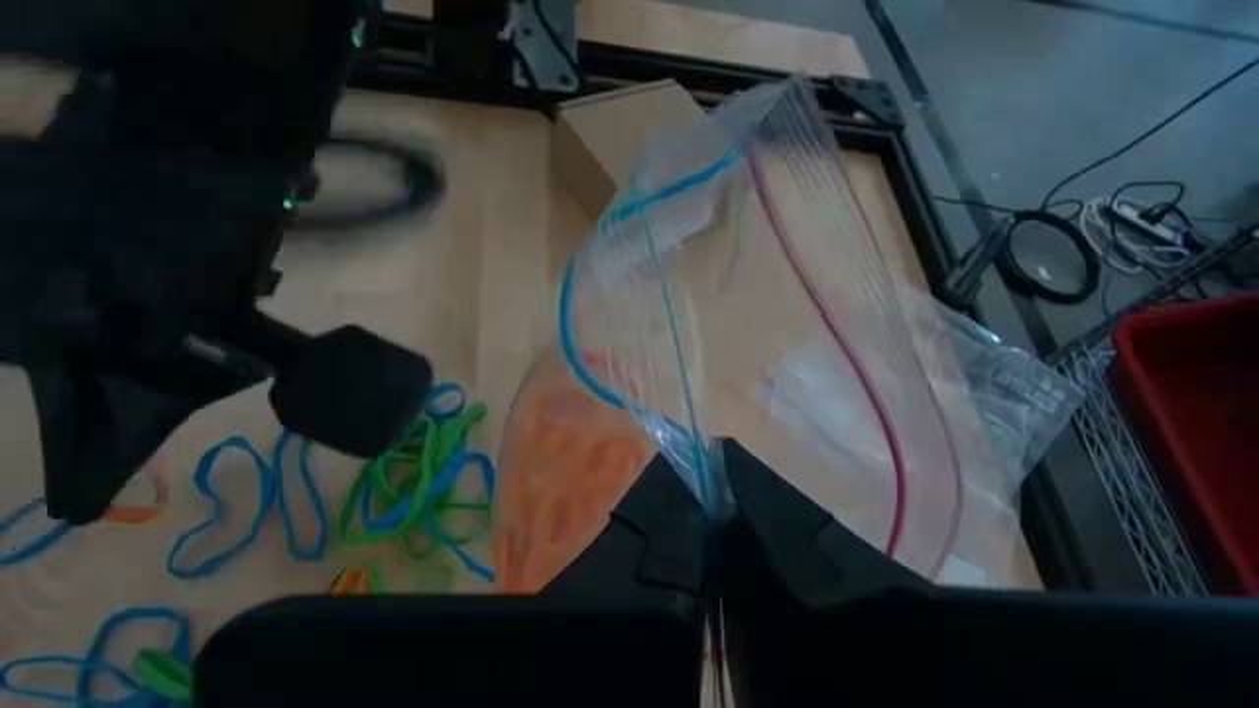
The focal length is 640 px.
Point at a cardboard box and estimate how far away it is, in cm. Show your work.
Location: (610, 124)
Edges: (559, 179), (664, 81)
Size in the image = √((664 - 559)² + (179 - 81)²) = 144 px
Actual size ≈ 10.9 cm
Depth = focal length × actual size / size in the image = 640 × 10.9 / 144 = 48.4 cm
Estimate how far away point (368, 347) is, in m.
0.213
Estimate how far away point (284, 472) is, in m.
0.328
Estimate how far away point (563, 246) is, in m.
0.447
